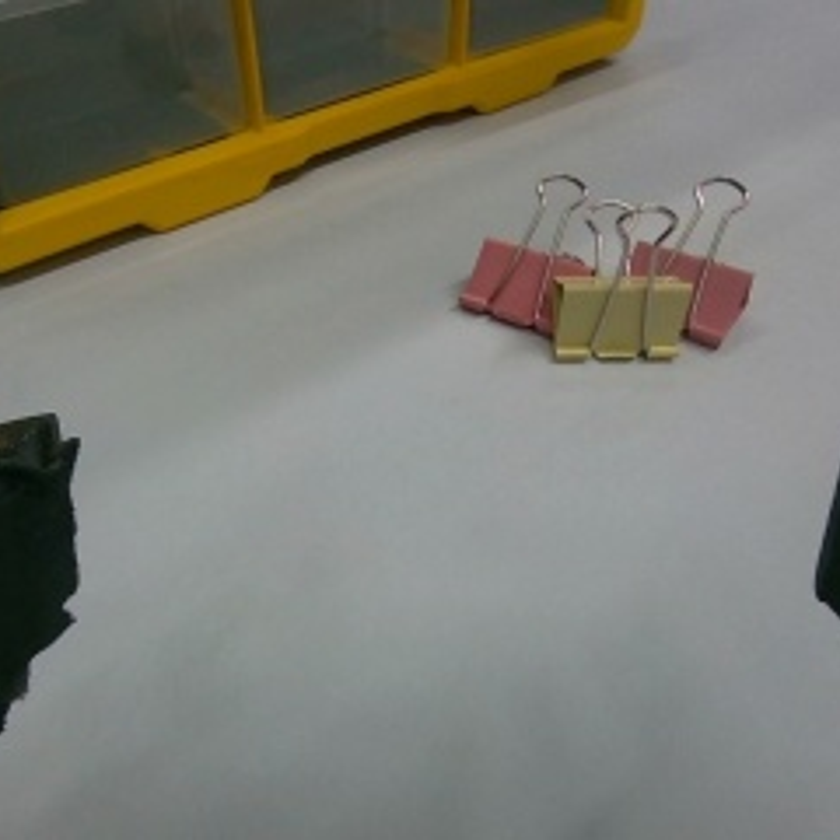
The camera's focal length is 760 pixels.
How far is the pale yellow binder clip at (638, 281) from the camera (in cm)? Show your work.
Real size ~ 4.1 cm
Endpoints: (558, 281), (684, 281)
Size in pixels = 684 - 558 = 126 px
Depth = focal length * real size / size in pixels = 760 * 4.1 / 126 = 24.7 cm
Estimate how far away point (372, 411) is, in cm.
24.4
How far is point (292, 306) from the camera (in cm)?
28.5
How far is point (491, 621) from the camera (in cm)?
19.1
